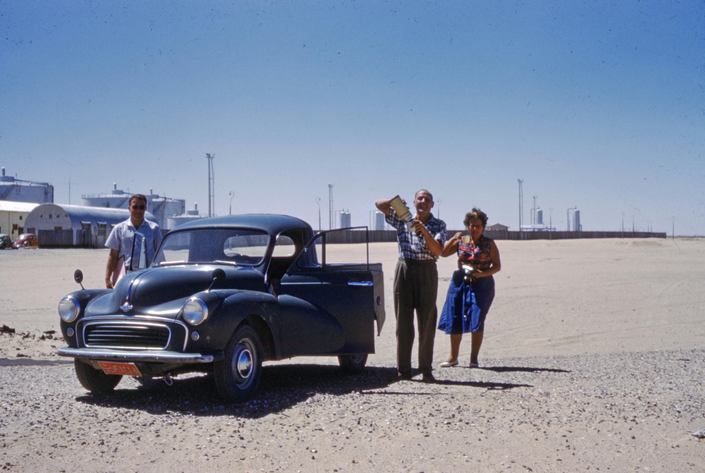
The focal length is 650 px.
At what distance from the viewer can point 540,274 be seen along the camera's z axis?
23359 millimetres

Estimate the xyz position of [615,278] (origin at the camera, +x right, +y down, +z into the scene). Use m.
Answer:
(8.58, 1.37, 21.22)

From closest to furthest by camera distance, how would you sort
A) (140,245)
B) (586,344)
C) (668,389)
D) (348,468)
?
(348,468), (668,389), (140,245), (586,344)

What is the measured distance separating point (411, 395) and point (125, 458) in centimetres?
278

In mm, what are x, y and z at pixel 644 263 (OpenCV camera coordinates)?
(12776, 1169, 28438)

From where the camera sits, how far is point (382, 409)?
556 centimetres

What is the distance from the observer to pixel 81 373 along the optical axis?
6.27m

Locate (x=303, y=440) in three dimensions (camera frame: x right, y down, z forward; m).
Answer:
(-0.35, 1.47, 4.70)

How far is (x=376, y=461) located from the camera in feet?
14.0

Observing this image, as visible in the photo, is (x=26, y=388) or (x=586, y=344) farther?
(x=586, y=344)

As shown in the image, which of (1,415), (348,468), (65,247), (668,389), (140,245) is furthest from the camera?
(65,247)

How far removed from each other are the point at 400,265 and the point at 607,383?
8.13ft

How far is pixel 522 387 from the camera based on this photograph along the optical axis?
660cm

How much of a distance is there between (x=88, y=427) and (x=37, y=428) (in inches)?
14.5

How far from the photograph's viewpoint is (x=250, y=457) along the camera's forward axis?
432cm

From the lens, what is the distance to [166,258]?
23.4 feet

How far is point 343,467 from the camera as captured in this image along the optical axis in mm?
4184

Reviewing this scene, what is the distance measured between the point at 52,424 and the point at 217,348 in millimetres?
1383

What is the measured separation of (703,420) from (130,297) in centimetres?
497

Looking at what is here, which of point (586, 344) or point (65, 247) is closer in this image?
point (586, 344)

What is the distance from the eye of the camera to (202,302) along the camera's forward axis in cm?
560

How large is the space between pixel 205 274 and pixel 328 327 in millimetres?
1428
